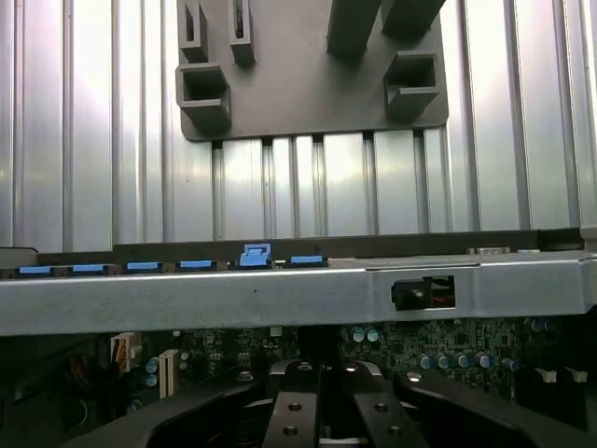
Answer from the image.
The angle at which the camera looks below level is 85°.
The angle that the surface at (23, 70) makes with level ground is 0°.
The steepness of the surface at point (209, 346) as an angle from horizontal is 3°.
